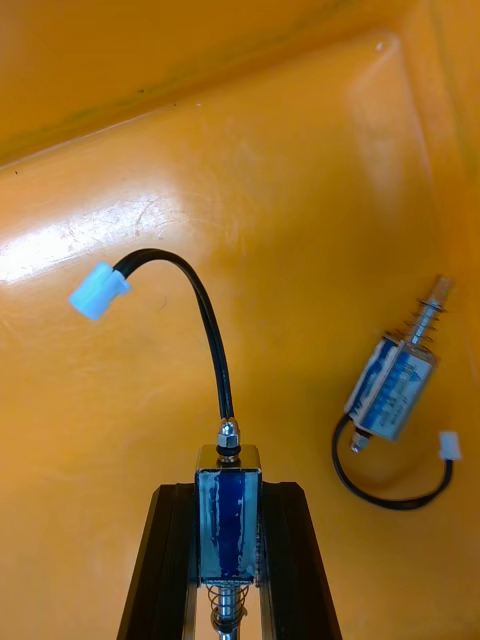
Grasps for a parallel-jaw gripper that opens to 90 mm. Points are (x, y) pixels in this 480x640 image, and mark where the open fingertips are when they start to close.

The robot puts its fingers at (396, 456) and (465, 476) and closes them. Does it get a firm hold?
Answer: Yes

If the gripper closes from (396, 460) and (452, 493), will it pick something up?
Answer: Yes

